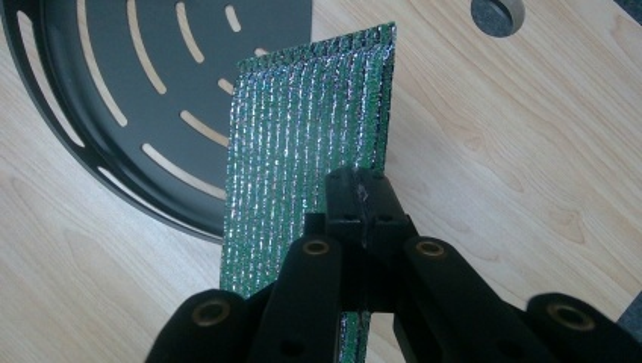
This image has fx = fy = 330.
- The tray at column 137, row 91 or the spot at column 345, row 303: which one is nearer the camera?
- The spot at column 345, row 303
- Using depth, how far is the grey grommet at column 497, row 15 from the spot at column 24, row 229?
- 43.5 centimeters
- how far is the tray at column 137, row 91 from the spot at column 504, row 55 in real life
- 31.6 centimeters
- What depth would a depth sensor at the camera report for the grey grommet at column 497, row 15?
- 29.6 centimeters
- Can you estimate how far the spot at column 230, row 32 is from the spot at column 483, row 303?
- 28.3 centimeters
